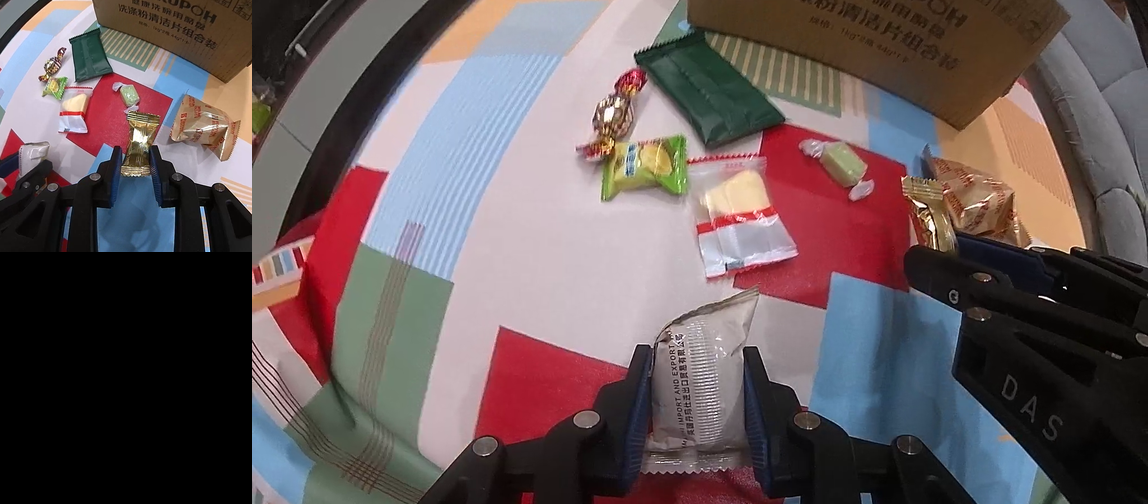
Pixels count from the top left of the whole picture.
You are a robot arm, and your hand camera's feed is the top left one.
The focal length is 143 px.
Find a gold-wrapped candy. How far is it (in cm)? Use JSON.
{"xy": [141, 137], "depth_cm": 12.3}
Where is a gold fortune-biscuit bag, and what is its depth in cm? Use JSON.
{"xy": [203, 127], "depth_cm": 12.8}
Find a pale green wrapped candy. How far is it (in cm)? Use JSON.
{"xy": [129, 96], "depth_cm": 16.6}
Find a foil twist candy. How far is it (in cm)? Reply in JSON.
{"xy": [52, 65], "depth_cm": 17.7}
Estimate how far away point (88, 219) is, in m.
0.045
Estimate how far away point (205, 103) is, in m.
0.150
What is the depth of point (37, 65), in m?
0.198
